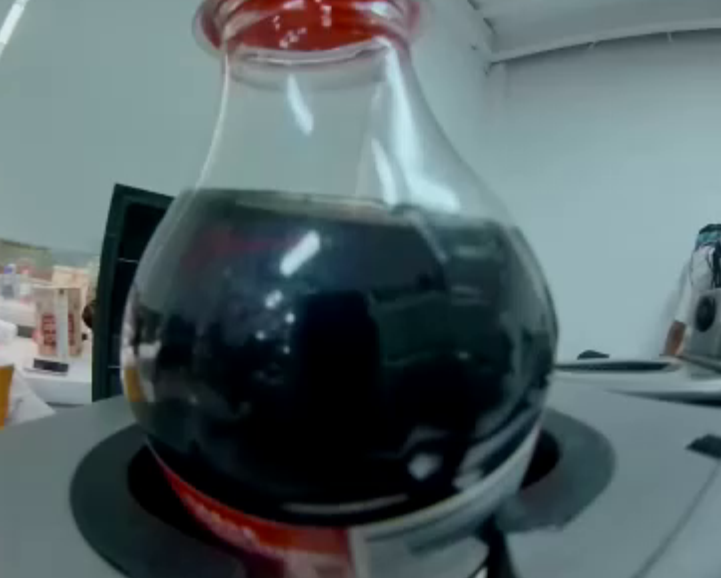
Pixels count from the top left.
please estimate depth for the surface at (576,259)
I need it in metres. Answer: 1.74
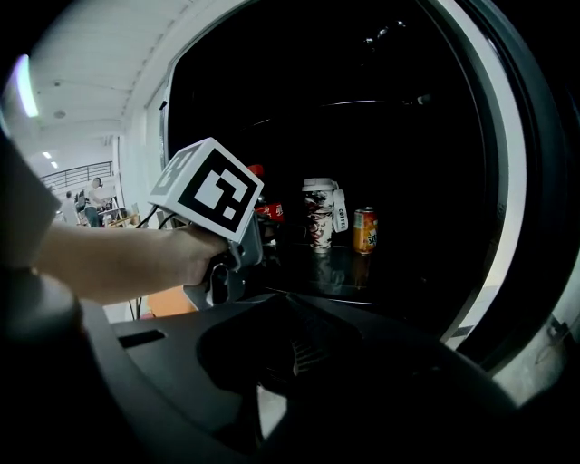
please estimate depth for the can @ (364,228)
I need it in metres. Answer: 0.30
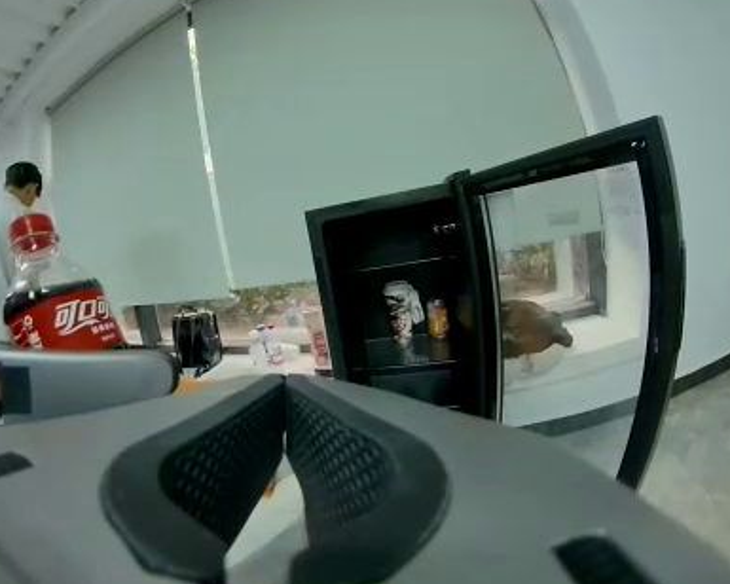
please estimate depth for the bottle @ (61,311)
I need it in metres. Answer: 0.09
